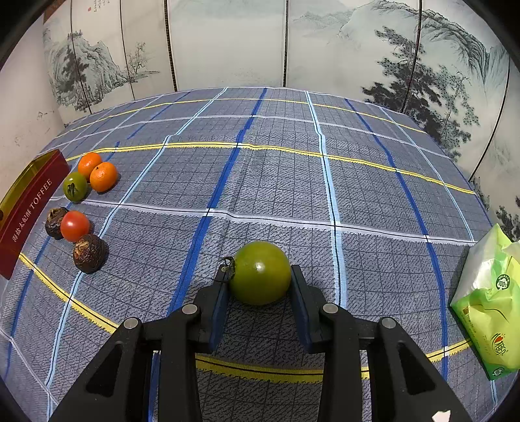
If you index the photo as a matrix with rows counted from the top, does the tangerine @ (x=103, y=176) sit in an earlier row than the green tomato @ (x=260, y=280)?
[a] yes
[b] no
[a]
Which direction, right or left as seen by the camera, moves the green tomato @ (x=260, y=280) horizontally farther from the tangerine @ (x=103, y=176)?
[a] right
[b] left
[a]
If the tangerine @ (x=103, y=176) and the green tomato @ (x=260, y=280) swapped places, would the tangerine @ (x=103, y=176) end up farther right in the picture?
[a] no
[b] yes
[b]
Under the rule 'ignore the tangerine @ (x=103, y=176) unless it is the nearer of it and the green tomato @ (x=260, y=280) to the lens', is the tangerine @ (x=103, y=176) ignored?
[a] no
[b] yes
[b]
